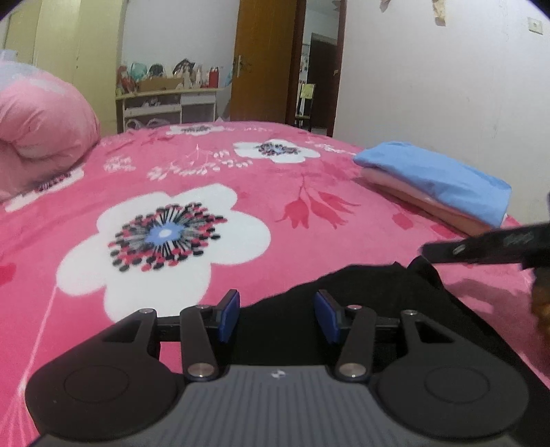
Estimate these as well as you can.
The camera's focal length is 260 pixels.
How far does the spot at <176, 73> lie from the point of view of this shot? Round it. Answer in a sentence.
The camera depth at the spot at <176, 73> is 172 cm.
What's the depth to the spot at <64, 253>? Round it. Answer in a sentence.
In camera coordinates, the spot at <64, 253> has a depth of 22 cm.
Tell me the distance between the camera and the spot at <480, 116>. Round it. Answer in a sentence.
The z-distance from the camera to the spot at <480, 116> is 87 cm.
